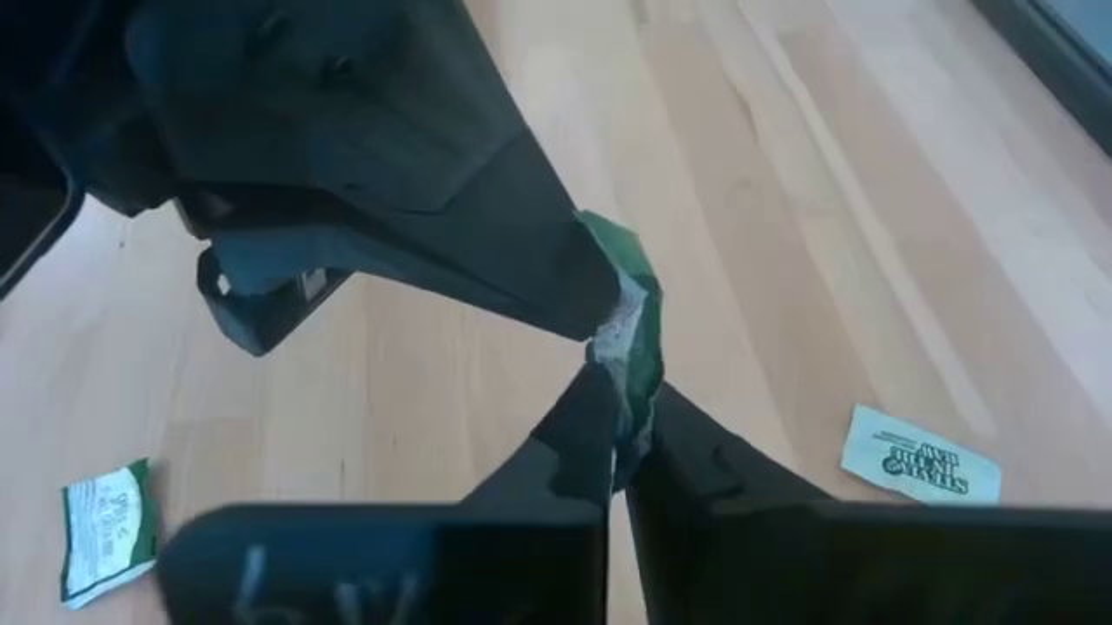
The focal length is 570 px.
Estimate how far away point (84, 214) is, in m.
0.333
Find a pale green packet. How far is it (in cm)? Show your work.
Location: (110, 502)
Endpoints: (67, 533), (156, 534)
Size in the image = sqrt((156 - 67)**2 + (534 - 533)**2) = 89 px
Real size ~ 3.9 cm
Depth = focal length * real size / size in the image = 570 * 3.9 / 89 = 25.0 cm
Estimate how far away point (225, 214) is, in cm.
11.1
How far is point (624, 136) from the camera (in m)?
0.351
